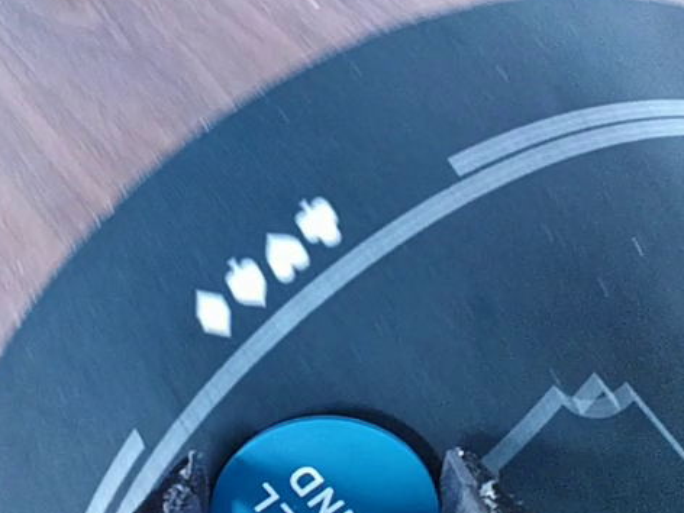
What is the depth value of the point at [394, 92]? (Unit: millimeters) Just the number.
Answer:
123
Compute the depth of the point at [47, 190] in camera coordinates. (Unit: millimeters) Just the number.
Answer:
121
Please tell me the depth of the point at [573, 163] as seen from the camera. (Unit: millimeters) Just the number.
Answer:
117
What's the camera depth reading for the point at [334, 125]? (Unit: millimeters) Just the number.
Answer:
121
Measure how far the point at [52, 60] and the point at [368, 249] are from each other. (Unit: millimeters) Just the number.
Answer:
120
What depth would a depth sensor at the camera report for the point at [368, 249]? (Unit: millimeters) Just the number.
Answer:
113
